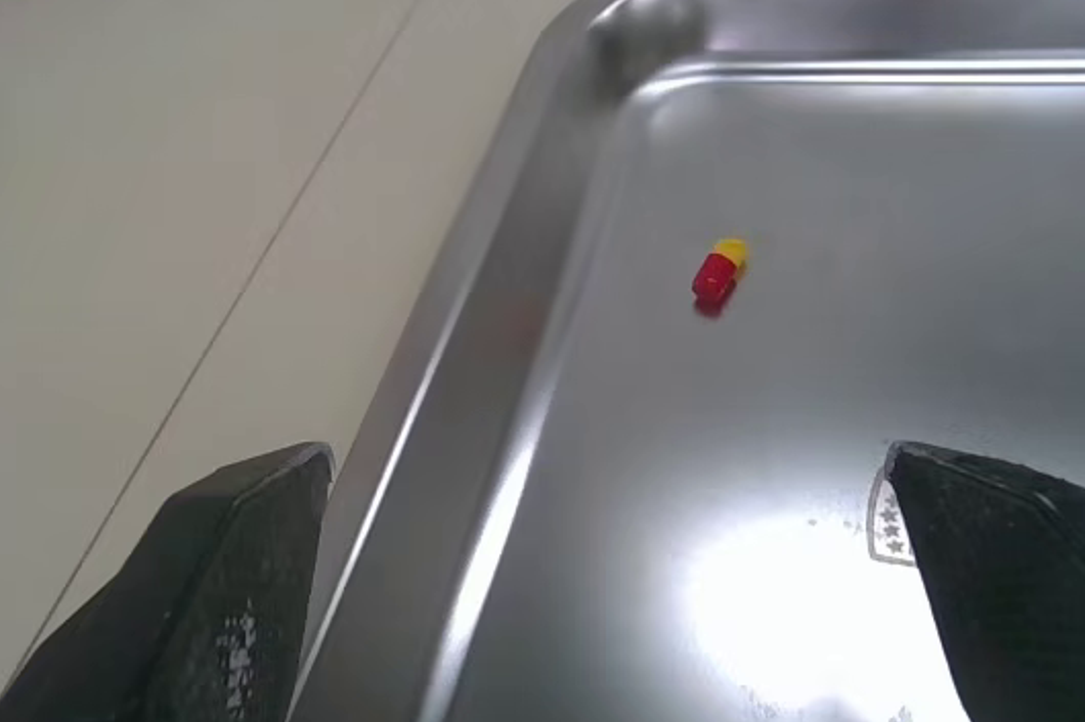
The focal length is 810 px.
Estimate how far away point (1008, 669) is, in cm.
7.7
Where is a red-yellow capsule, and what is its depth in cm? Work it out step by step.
Location: (725, 266)
Opposite edges: (700, 304), (739, 239)
Size in pixels = √((739 − 700)² + (304 − 239)²) = 76 px
Physical size ≈ 1.9 cm
Depth = focal length × physical size ÷ size in pixels = 810 × 1.9 ÷ 76 = 20.2 cm
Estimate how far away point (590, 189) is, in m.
0.232
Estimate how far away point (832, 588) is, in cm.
14.9
